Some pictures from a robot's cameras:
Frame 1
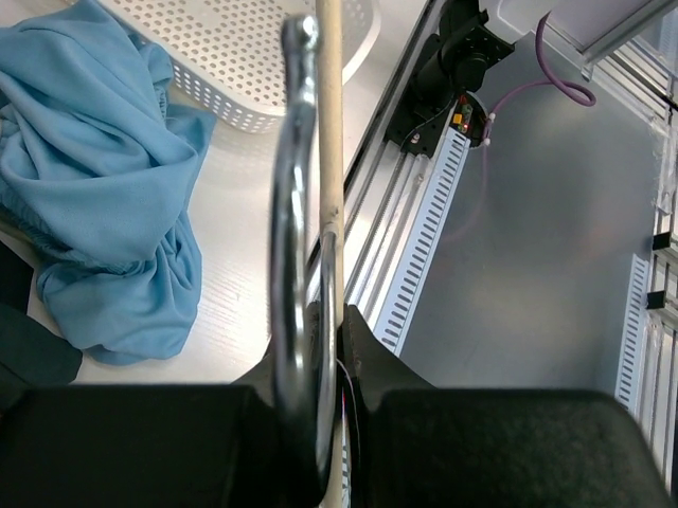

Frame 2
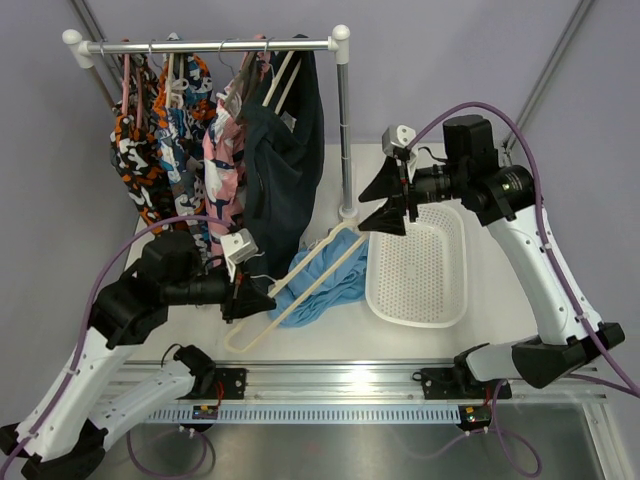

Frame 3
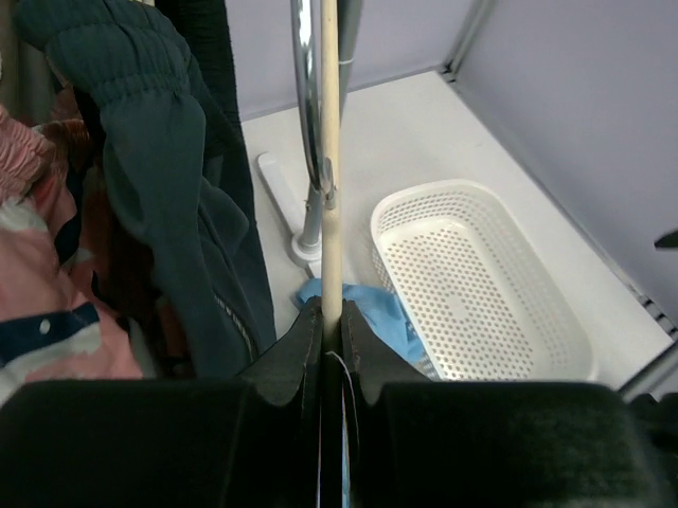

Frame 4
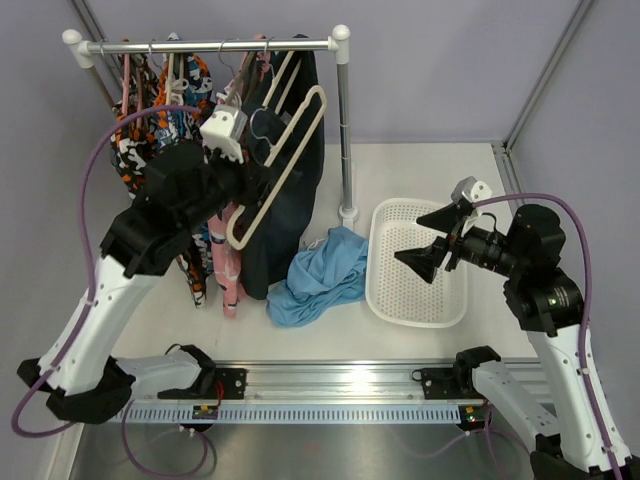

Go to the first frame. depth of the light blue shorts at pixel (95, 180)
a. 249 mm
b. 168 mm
a
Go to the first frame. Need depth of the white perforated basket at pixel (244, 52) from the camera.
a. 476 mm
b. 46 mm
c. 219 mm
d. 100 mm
a
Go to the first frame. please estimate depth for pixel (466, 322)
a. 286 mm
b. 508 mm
b
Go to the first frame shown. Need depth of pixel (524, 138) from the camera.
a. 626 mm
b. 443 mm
a
